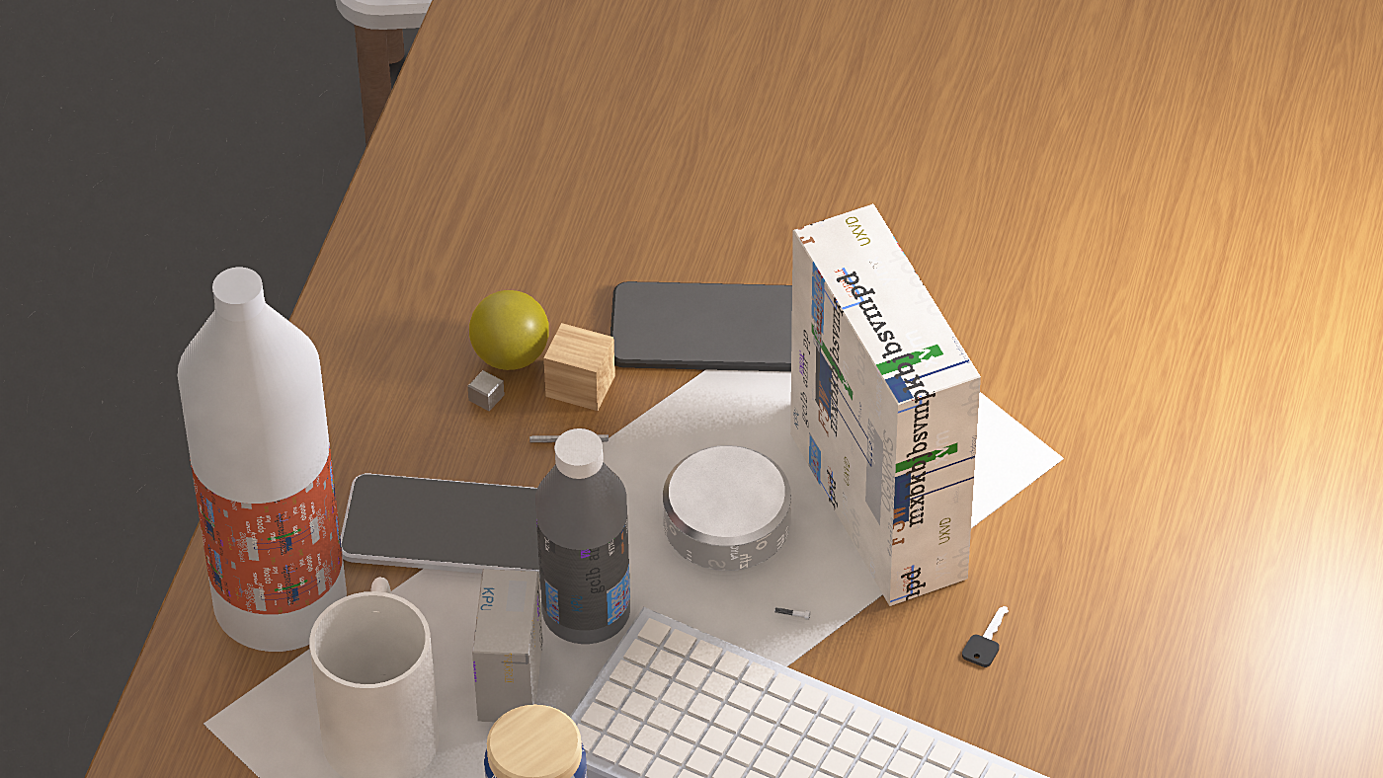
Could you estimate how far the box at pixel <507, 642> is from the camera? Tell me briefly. Roughly 2.73 m from the viewpoint.
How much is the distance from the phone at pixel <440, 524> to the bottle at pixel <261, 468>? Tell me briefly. About 0.23 m apart.
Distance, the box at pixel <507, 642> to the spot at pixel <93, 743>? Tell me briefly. roughly 1.23 m
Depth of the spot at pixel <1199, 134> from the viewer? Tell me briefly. 3.12 m from the camera.
